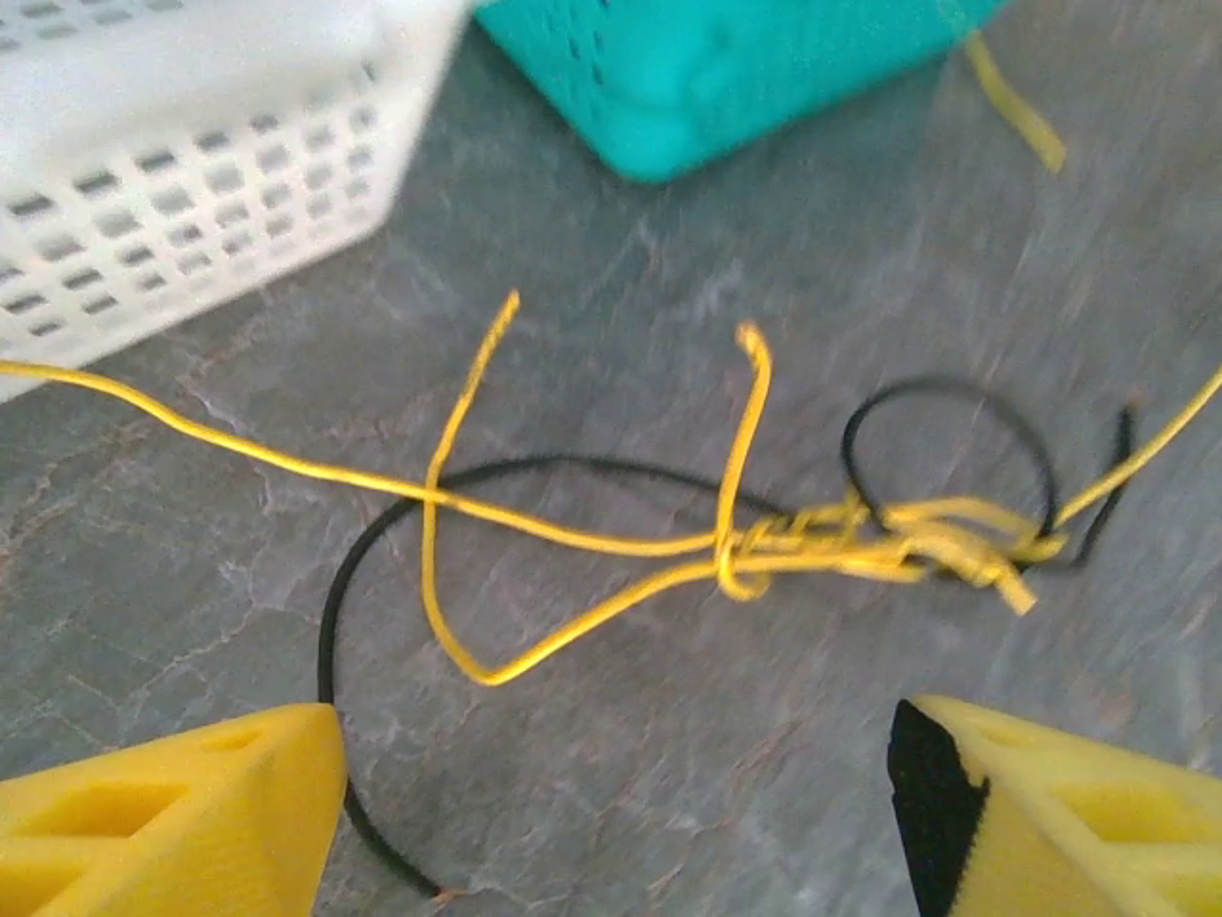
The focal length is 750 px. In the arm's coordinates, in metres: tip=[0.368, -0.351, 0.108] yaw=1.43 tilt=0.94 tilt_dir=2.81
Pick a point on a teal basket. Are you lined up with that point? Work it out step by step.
Teal basket: at (669, 85)
Going straight down, the gripper lands at: (521, 781)
Gap right in the picture ~ 0.023 m
Gap up in the picture ~ 0.161 m
Picture right, in the arm's axes = (cos(yaw), sin(yaw)) = (cos(1.43), sin(1.43)) = (0.140, 0.990)
Picture up, in the arm's axes = (-sin(yaw), cos(yaw)) = (-0.990, 0.140)
Move = gap right * picture right + gap up * picture up = 0.023 * (0.140, 0.990) + 0.161 * (-0.990, 0.140) = (-0.156, 0.045) m
New position = tip + move = (0.368, -0.351) + (-0.156, 0.045) = (0.212, -0.306) m
Distance to move = sqrt((-0.156)**2 + 0.045**2) = 0.162 m
Lined up (within 0.02 m)? 0.162 >= 0.02, so no
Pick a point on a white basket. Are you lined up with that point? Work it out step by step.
White basket: at (197, 148)
Going straight down, the gripper lands at: (521, 781)
Gap right in the picture ~ -0.071 m
Gap up in the picture ~ 0.097 m
Picture right, in the arm's axes = (cos(yaw), sin(yaw)) = (cos(1.43), sin(1.43)) = (0.140, 0.990)
Picture up, in the arm's axes = (-sin(yaw), cos(yaw)) = (-0.990, 0.140)
Move = gap right * picture right + gap up * picture up = -0.071 * (0.140, 0.990) + 0.097 * (-0.990, 0.140) = (-0.106, -0.057) m
New position = tip + move = (0.368, -0.351) + (-0.106, -0.057) = (0.262, -0.408) m
Distance to move = sqrt((-0.106)**2 + (-0.057)**2) = 0.120 m
Lined up (within 0.02 m)? 0.120 >= 0.02, so no
